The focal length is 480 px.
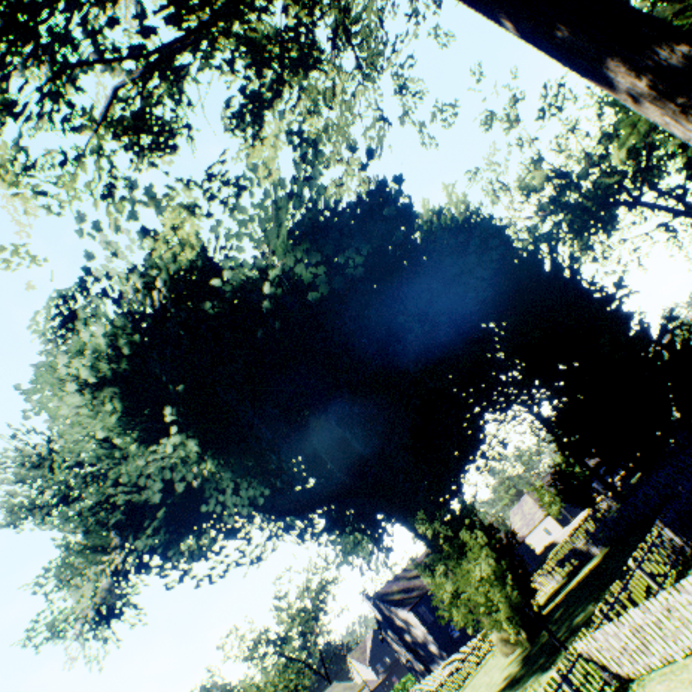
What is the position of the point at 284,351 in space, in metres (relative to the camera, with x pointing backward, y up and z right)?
(-25.21, -0.36, -3.16)

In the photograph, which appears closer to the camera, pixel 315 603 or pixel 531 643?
pixel 531 643

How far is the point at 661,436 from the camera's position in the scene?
92.6ft

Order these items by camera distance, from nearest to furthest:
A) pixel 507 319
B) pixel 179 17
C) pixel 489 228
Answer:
pixel 179 17 < pixel 507 319 < pixel 489 228

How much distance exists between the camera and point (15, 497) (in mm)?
29129

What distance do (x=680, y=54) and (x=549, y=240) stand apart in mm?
31149

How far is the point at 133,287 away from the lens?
82.9 feet

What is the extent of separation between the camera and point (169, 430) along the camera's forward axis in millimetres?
21545

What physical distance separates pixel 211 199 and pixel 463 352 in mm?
19982

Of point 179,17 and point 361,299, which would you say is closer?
point 179,17

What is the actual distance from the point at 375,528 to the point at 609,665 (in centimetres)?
2675

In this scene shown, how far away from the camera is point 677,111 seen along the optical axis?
3.93m

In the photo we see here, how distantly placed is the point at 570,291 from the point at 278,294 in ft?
61.0

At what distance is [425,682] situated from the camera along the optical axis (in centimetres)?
4183

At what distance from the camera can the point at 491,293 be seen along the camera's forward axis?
31.4 metres

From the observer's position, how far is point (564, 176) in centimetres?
3633

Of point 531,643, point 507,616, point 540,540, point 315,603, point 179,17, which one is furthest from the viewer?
point 540,540

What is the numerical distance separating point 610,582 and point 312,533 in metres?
17.9

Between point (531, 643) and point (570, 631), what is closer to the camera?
point (570, 631)

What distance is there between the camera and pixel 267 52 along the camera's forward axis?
789 cm

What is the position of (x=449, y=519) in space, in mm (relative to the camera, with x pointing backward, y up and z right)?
(-18584, -7064, 4212)

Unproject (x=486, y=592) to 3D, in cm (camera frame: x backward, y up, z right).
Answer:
(-1686, -925, 528)

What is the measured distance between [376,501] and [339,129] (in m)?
24.2
